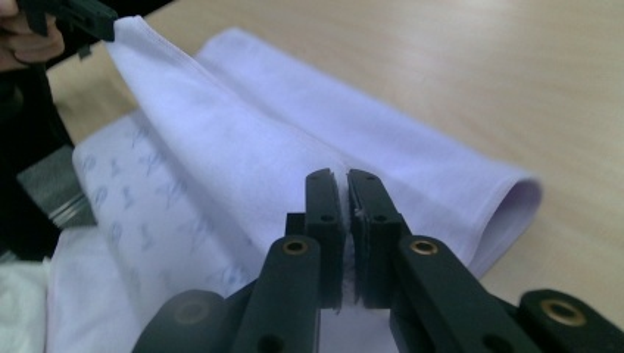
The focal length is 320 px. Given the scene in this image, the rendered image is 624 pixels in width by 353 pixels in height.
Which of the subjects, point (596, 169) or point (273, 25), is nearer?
point (596, 169)

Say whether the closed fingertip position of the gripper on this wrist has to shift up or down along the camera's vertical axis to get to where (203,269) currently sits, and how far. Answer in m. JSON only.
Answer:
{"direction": "down", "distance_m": 0.056}

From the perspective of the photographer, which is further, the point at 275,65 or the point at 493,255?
the point at 275,65

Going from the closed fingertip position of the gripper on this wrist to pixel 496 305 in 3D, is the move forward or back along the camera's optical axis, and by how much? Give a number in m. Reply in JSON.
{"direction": "back", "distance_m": 0.058}

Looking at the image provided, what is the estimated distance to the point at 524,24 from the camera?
319 mm

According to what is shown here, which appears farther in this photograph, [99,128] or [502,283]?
[99,128]

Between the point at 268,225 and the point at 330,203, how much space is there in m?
0.051

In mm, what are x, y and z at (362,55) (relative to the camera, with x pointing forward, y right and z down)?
(350, 57, -134)

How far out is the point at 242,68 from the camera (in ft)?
1.231

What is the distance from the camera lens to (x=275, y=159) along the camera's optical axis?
164 millimetres

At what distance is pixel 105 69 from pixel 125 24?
25.3 centimetres

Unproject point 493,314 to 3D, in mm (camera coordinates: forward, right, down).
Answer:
(52, 30, 23)

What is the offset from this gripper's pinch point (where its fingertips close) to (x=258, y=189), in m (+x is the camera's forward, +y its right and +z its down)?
(0.041, -0.034, -0.003)

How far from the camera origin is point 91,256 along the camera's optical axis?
0.976 ft

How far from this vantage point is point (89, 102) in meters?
0.426

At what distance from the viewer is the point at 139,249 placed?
246mm

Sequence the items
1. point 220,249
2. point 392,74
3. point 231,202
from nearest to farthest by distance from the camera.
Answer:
point 231,202 < point 220,249 < point 392,74

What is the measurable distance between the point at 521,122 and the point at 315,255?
0.245 meters

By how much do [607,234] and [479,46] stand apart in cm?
20.9

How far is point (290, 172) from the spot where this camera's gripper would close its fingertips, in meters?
0.044

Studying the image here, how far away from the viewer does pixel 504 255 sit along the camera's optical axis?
0.188 meters

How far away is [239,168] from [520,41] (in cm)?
30.1

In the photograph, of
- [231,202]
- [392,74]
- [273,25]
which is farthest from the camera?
[273,25]

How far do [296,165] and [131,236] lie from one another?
179 mm

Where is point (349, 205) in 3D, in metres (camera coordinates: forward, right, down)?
(0.099, 0.012, 0.009)

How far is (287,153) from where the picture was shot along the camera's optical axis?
163mm

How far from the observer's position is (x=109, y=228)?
26.5 centimetres
